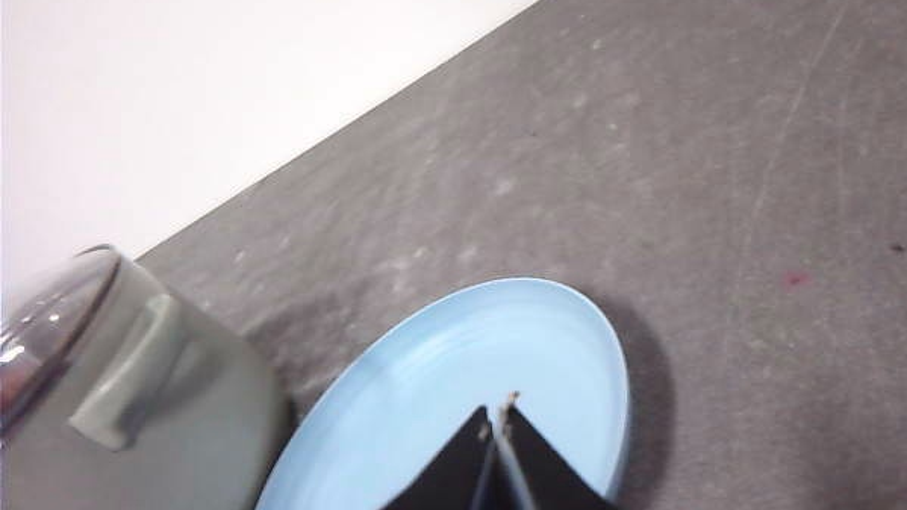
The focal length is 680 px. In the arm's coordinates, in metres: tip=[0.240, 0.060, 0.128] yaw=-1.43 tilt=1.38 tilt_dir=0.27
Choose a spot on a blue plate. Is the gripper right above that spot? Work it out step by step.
Blue plate: pixel (526, 335)
Where the gripper would land: below the image
Error right in the image: about -0.045 m
Error up in the image: about 0.171 m
Image right, in the arm's axes = (cos(yaw), sin(yaw)) = (cos(-1.43), sin(-1.43)) = (0.140, -0.990)
Image up, in the arm's axes = (-sin(yaw), cos(yaw)) = (0.990, 0.140)
Move = error right * image right + error up * image up = -0.045 * (0.140, -0.990) + 0.171 * (0.990, 0.140) = (0.163, 0.068) m
New position = tip + move = (0.240, 0.060) + (0.163, 0.068) = (0.403, 0.128) m
Distance to move = sqrt(0.163^2 + 0.068^2) = 0.177 m
Lined up (within 0.02 m)? 0.177 >= 0.02, so no
